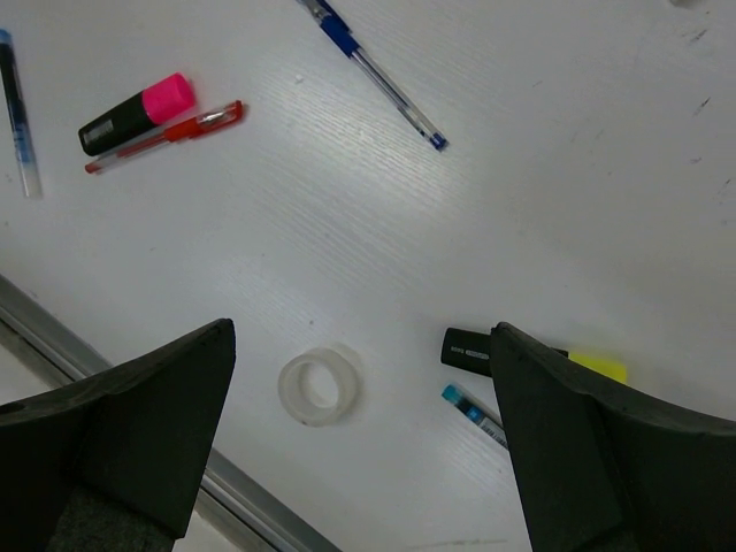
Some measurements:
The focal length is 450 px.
<question>Please compute the straight-line distance between the pink highlighter at pixel column 169, row 97 and the red pen at pixel column 213, row 121. Measure in m. A rough figure will do.</question>
<answer>0.04</answer>
<question>What's the z-distance of the pink highlighter from the camera, in m? A rough figure will do.</question>
<answer>0.32</answer>
<question>Would the pink highlighter make it through a 0.05 metres-wide passage?</question>
<answer>yes</answer>
<question>Checking: how far is the red pen from my camera right now, in m? A rough figure will do.</question>
<answer>0.32</answer>
